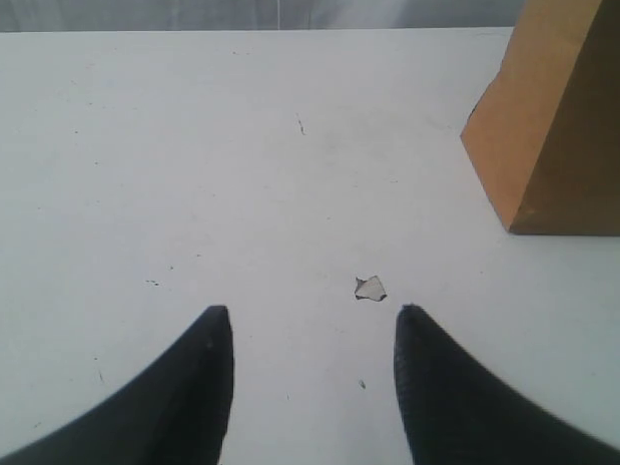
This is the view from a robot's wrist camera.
I need to know which is nearer the camera, point <416, 10> or point <591, 10>. Tell me briefly.
=> The closer one is point <591, 10>.
I need to know which is nearer the camera, point <74, 303> or point <326, 405>. Tell me briefly.
=> The closer one is point <326, 405>.
I need to know which is nearer the camera, point <150, 382> or point <352, 169>. Tell me briefly.
=> The closer one is point <150, 382>.
Has point <424, 155> got more than 30cm of space between it and the camera? (Y/N)
=> Y
